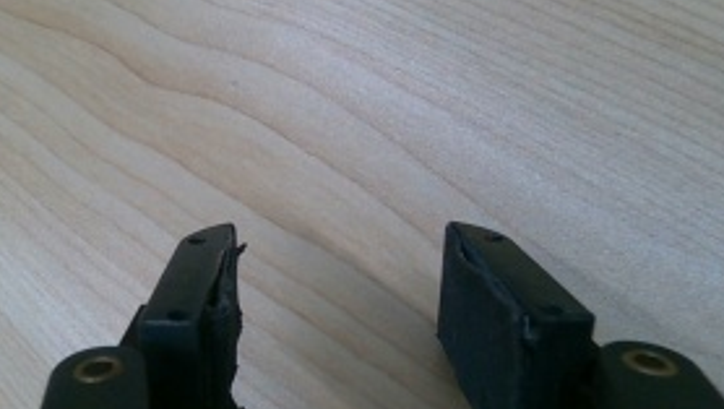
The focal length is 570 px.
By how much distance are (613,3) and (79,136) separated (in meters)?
0.14

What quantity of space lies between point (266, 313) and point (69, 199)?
0.06m

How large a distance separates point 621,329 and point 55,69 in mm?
155

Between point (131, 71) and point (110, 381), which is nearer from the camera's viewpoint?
point (110, 381)

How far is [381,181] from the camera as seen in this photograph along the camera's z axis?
0.13 meters

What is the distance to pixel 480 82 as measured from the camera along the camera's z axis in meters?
0.14

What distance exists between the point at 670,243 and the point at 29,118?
0.16m

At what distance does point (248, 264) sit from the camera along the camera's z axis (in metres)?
0.13

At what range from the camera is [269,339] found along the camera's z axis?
0.406ft

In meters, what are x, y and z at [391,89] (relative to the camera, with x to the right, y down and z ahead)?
(0.007, -0.027, 0.139)

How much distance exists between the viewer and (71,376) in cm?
6.1

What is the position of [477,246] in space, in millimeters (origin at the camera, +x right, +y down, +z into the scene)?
(18, 7, 91)

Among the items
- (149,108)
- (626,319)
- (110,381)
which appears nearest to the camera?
(110,381)

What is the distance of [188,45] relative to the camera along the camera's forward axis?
0.15 meters

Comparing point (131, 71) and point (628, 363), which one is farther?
point (131, 71)

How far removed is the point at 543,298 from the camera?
7.5cm

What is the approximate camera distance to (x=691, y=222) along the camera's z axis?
0.12 metres

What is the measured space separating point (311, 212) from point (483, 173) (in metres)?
0.04

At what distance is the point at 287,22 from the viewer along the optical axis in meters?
0.15

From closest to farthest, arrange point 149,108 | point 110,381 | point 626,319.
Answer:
point 110,381 → point 626,319 → point 149,108

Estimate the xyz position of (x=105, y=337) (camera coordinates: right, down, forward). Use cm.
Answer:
(-6.1, 3.2, 12.7)

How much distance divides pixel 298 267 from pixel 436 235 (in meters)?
0.03
